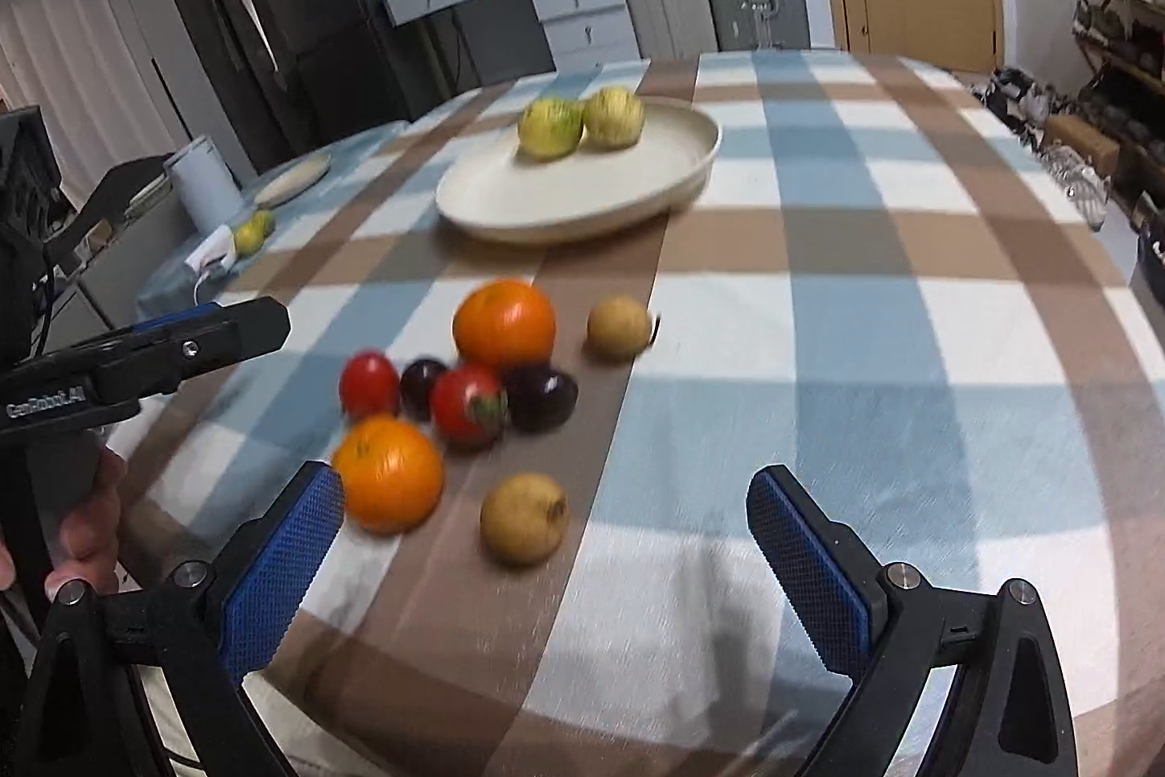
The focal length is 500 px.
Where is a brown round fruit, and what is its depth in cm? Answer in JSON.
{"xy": [523, 513], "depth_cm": 13.7}
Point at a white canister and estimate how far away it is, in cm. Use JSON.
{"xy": [197, 171], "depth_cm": 91.2}
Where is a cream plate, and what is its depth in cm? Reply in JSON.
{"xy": [313, 167], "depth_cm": 96.4}
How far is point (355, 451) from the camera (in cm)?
16.0
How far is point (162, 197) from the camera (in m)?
1.034
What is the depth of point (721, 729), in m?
0.093
